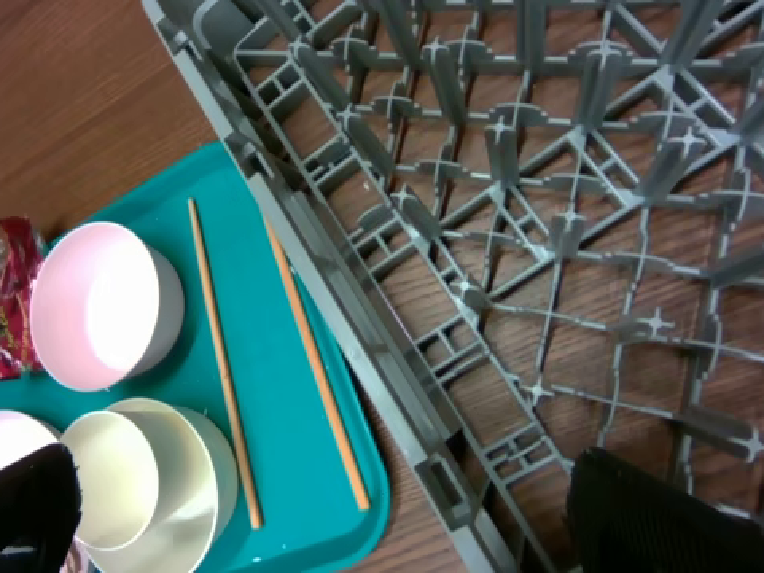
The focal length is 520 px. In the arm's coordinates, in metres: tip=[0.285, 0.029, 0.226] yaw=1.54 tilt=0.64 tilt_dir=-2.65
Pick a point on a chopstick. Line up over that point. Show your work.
Chopstick: pixel (196, 228)
Where the gripper would land: (457, 387)
Error right in the picture ≈ -0.191 m
Error up in the picture ≈ 0.112 m
Picture right, in the arm's axes = (cos(yaw), sin(yaw)) = (cos(1.54), sin(1.54)) = (0.031, 1.000)
Picture up, in the arm's axes = (-sin(yaw), cos(yaw)) = (-1.000, 0.031)
Move = error right × picture right + error up × picture up = -0.191 × (0.031, 1.000) + 0.112 × (-1.000, 0.031) = (-0.118, -0.188) m
Target = tip + move = (0.285, 0.029) + (-0.118, -0.188) = (0.167, -0.159) m
Length of the move = √((-0.118)² + (-0.188)²) = 0.222 m
Lined up before the move (within 0.02 m)? 0.222 ≥ 0.02, so no
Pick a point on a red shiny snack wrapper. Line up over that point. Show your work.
Red shiny snack wrapper: pixel (13, 358)
Where the gripper would land: (457, 387)
Error right in the picture ≈ -0.344 m
Error up in the picture ≈ 0.012 m
Picture right, in the arm's axes = (cos(yaw), sin(yaw)) = (cos(1.54), sin(1.54)) = (0.031, 1.000)
Picture up, in the arm's axes = (-sin(yaw), cos(yaw)) = (-1.000, 0.031)
Move = error right × picture right + error up × picture up = -0.344 × (0.031, 1.000) + 0.012 × (-1.000, 0.031) = (-0.023, -0.344) m
Target = tip + move = (0.285, 0.029) + (-0.023, -0.344) = (0.262, -0.315) m
Length of the move = √((-0.023)² + (-0.344)²) = 0.345 m
Lined up before the move (within 0.02 m)? 0.345 ≥ 0.02, so no
